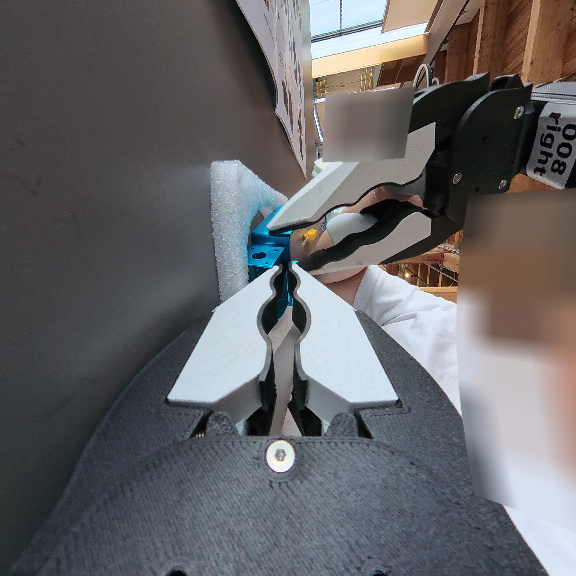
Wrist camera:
Measured from the camera, the spot at column 211, row 130 is 4.7 inches away.
The real-world distance between the spot at column 301, row 395 and the spot at column 211, row 130 is approximately 5.0 inches.
The actual distance between the spot at column 390, row 232 and the spot at column 182, row 78 is close to 5.2 inches.
The spot at column 182, row 78 is at a depth of 3.8 inches.
The depth at the spot at column 489, row 13 is 135.2 inches.
